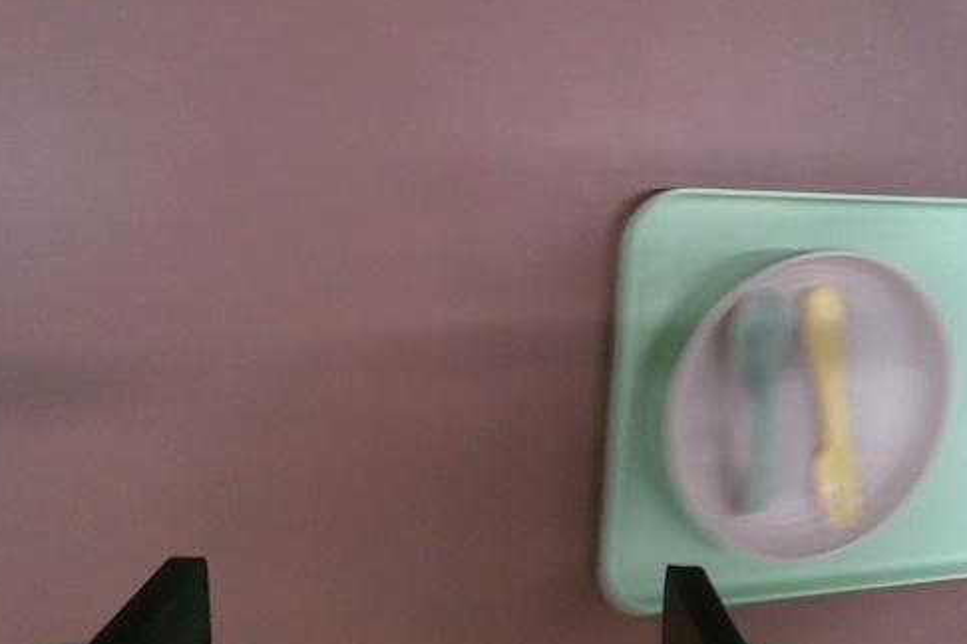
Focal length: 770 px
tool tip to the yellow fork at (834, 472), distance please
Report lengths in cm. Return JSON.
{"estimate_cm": 40.2}
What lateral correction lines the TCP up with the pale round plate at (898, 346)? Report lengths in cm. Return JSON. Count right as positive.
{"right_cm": 27.3}
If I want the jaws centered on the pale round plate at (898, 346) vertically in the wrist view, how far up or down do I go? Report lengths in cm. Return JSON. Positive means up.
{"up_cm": 1.4}
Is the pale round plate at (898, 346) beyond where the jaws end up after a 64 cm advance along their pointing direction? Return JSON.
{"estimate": false}
